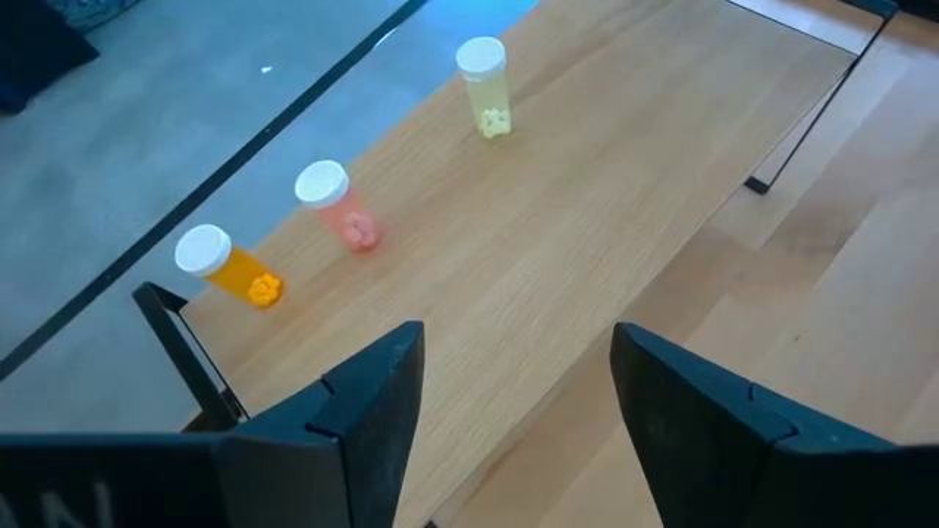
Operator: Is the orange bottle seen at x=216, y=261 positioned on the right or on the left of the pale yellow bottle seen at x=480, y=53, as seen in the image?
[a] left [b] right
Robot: a
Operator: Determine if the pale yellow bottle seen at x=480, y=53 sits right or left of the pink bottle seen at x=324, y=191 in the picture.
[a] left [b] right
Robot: b
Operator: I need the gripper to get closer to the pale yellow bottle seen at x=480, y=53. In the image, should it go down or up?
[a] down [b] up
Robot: b
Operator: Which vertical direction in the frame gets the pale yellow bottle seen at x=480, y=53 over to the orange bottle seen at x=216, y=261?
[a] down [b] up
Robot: a
